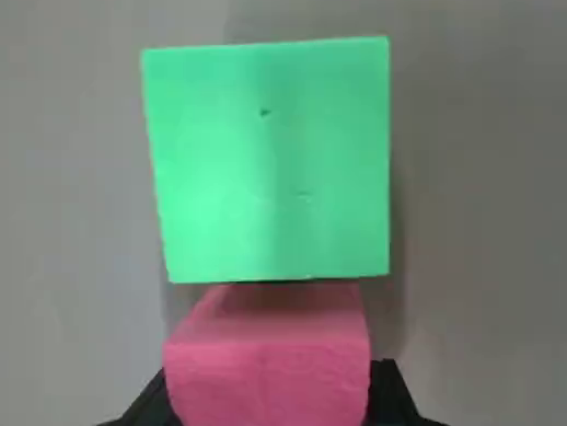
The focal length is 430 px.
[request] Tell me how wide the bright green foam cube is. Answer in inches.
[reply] 2.4
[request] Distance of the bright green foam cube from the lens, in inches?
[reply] 4.2
